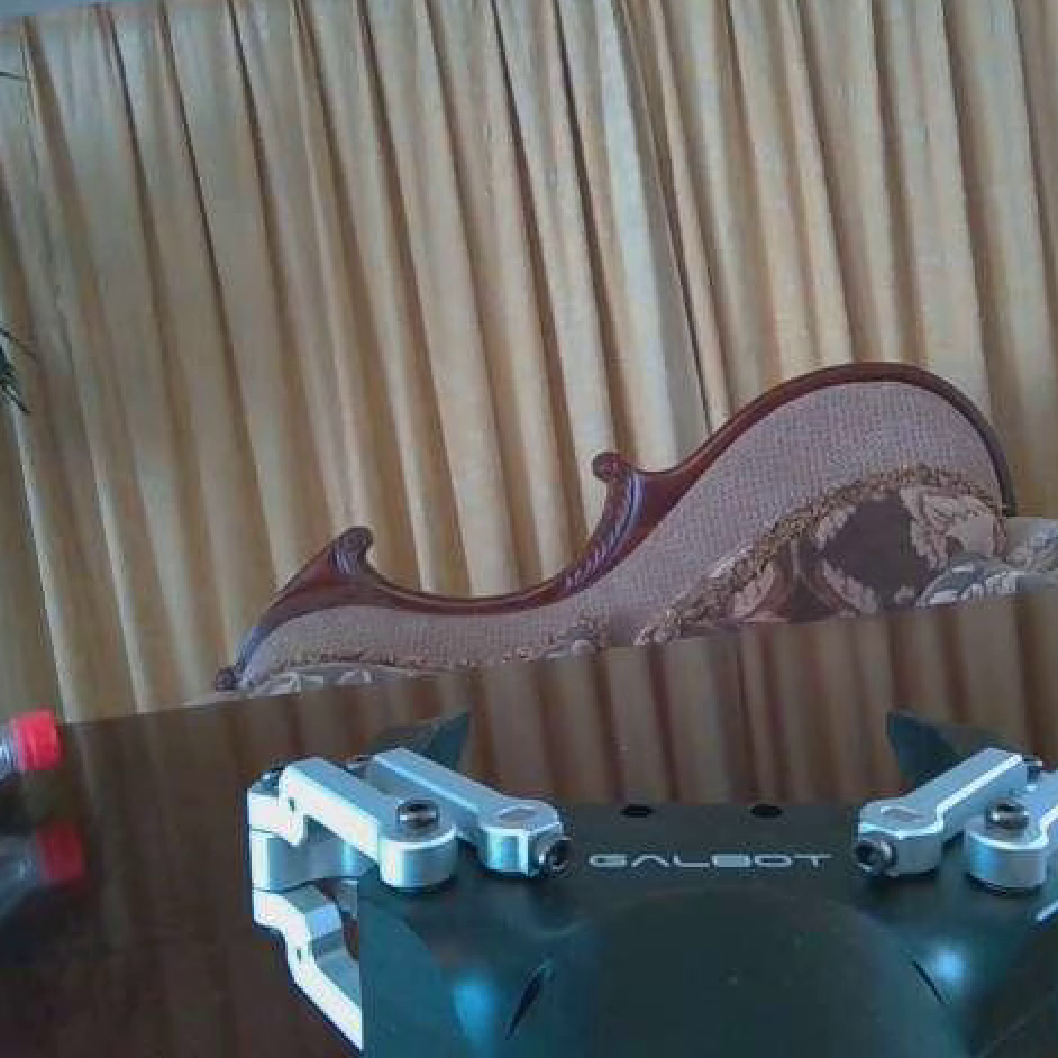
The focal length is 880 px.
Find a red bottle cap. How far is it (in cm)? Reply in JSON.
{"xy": [34, 731], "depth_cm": 47.2}
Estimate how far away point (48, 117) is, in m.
2.303
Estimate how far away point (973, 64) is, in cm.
225.2
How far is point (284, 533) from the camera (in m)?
2.373
